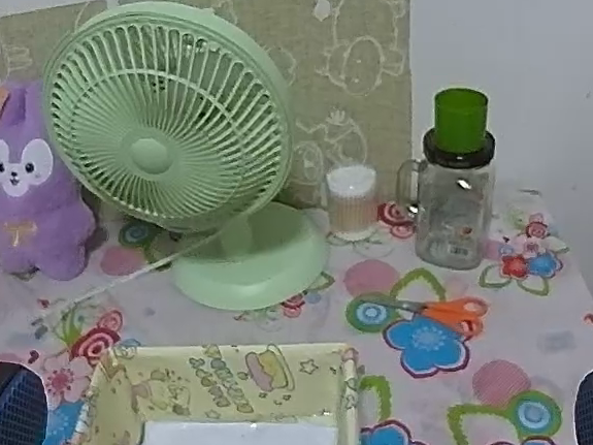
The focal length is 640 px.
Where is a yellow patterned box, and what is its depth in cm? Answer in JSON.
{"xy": [301, 382], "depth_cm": 47.5}
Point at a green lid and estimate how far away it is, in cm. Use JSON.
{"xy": [461, 112], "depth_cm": 57.1}
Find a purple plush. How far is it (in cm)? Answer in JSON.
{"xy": [43, 223], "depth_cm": 66.4}
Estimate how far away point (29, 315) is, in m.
0.648
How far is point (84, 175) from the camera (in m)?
0.552
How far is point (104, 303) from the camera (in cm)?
66.1
